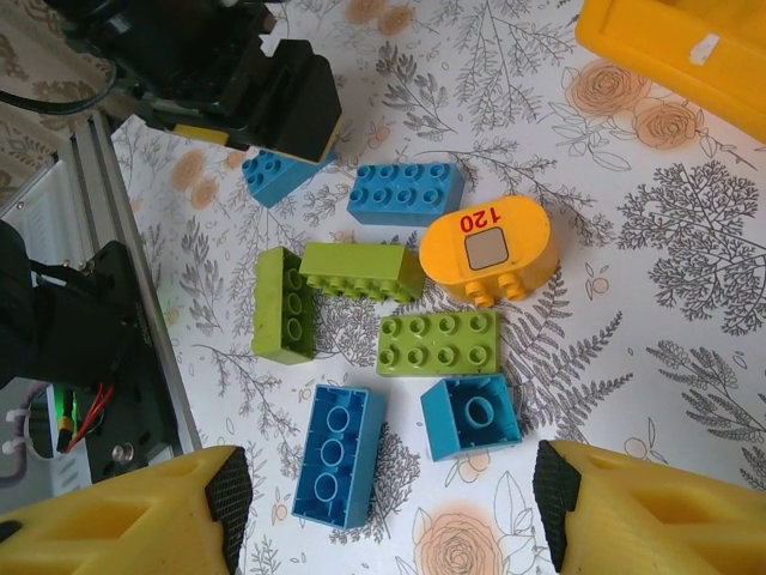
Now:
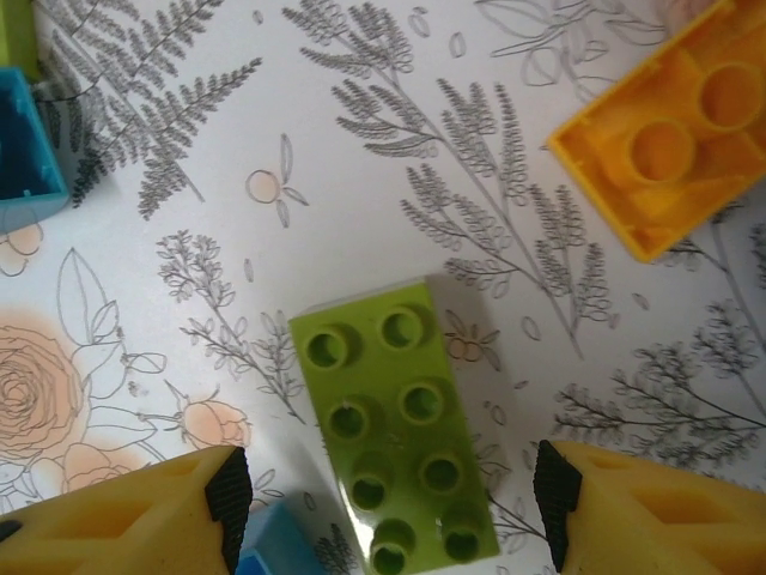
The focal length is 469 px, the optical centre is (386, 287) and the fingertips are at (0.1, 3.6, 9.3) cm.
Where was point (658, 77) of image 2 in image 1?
out of view
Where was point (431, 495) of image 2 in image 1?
out of view
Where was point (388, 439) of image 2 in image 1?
out of view
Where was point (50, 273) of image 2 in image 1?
[491, 484]
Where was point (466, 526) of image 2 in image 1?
out of view
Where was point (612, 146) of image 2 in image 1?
out of view
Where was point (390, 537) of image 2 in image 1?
out of view
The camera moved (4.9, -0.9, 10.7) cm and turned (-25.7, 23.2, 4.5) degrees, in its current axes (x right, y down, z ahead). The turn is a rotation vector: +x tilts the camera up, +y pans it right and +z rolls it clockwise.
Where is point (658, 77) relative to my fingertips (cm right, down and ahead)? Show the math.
Match in image 1: out of view, so can't triangulate
Depth by eye ≈ 8.9 cm
Right of the camera ≈ 5.3 cm
Down from the camera ≈ -4.1 cm
From the fingertips = (right, down, depth) - fingertips = (5.3, -4.1, 8.9) - (0.1, 3.6, 9.3) = (5.2, -7.7, -0.4) cm
Between the fingers? no
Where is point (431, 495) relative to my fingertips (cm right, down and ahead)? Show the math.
Match in image 1: out of view, so can't triangulate
Depth by eye ≈ 10.1 cm
Right of the camera = (x - centre x) × depth / focal length = (431 - 386) × 10.1 / 469 = 1.0 cm
Down from the camera = (y - centre y) × depth / focal length = (495 - 287) × 10.1 / 469 = 4.5 cm
From the fingertips = (right, down, depth) - fingertips = (1.0, 4.5, 10.1) - (0.1, 3.6, 9.3) = (0.9, 0.9, 0.8) cm
Between the fingers? maybe
